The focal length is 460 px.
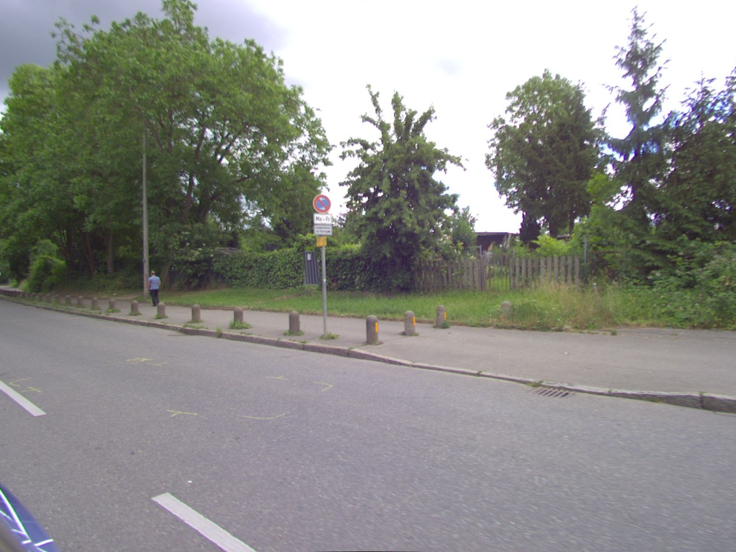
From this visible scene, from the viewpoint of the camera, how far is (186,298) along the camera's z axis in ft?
87.9

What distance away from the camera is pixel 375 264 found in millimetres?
18397

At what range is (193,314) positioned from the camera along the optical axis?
1779 cm

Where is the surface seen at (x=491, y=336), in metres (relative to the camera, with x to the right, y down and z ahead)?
(2.80, 1.32, 10.34)

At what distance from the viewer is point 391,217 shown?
17.2m

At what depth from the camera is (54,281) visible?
150 ft

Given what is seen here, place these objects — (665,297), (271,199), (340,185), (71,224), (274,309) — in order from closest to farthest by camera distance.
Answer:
1. (665,297)
2. (274,309)
3. (340,185)
4. (271,199)
5. (71,224)

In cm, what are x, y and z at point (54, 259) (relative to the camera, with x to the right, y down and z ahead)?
(-3496, -184, 5136)

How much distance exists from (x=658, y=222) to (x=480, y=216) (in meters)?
32.2

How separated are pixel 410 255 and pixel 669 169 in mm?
9532

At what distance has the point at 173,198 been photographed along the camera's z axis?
2566 cm

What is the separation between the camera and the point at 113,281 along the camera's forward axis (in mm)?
35951

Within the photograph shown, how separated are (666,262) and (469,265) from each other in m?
6.66

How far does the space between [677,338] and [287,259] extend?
18.2 metres

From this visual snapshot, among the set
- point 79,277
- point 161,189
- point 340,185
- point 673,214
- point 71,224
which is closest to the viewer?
point 673,214

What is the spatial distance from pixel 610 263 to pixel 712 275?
565 centimetres

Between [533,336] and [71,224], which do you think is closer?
[533,336]

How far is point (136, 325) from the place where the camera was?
51.4 feet

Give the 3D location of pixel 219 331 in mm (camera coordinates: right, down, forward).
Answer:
(-3853, 1412, 11951)

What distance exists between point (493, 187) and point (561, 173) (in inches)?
394

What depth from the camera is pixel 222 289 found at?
26953 mm

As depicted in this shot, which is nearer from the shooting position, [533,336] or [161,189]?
[533,336]

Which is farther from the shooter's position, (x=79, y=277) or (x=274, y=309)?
(x=79, y=277)
